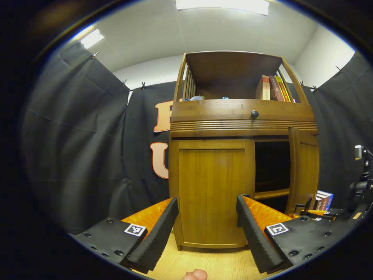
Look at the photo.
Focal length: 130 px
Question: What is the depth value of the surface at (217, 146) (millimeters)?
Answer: 378

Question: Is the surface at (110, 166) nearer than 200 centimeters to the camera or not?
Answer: yes

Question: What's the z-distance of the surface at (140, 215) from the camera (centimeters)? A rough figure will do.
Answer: 10

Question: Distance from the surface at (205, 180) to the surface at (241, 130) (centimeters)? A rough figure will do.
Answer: 22

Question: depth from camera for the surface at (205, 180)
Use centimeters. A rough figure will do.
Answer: 37

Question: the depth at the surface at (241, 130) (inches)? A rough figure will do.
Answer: 14

